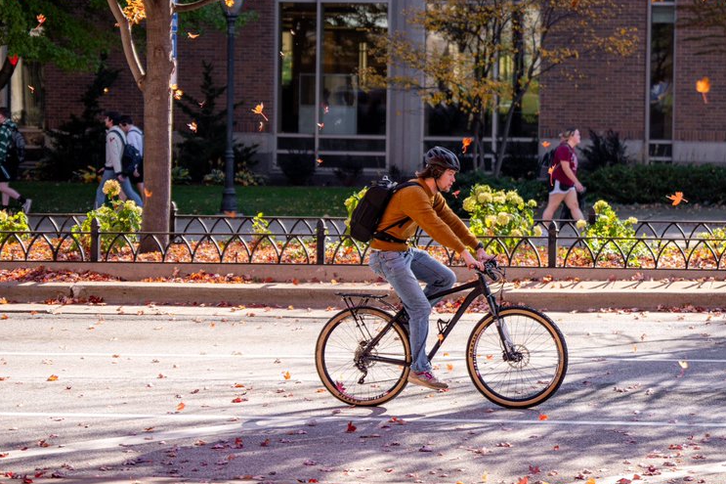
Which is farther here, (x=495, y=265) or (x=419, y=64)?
(x=419, y=64)

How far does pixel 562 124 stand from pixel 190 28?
353 inches

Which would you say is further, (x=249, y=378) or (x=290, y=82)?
(x=290, y=82)

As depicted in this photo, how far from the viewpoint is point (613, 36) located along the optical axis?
28439 millimetres

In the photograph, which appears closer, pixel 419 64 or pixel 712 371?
pixel 712 371

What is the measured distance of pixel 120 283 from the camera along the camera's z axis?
14572 mm

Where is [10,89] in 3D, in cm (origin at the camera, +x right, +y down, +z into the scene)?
(-906, -393, 3461)

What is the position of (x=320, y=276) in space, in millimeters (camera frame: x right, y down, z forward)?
(-471, 376, 14653)

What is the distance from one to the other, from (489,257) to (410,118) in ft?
78.7

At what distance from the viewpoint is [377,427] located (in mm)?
8534

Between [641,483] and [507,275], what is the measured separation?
7.38 m

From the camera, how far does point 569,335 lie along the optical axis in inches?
470

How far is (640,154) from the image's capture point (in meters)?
30.6

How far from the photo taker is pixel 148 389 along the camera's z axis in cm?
985

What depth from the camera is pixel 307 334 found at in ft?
40.5

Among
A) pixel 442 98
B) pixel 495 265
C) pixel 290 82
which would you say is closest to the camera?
pixel 495 265

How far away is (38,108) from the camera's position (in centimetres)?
3470

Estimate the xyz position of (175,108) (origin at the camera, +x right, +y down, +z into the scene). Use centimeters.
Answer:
(-465, -333, 3314)

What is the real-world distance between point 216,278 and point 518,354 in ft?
21.5

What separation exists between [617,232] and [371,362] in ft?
21.4

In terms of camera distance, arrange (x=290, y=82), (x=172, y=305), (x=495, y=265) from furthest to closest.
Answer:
(x=290, y=82) → (x=172, y=305) → (x=495, y=265)

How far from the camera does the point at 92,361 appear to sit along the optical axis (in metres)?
11.1

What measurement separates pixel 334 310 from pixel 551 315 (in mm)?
2269
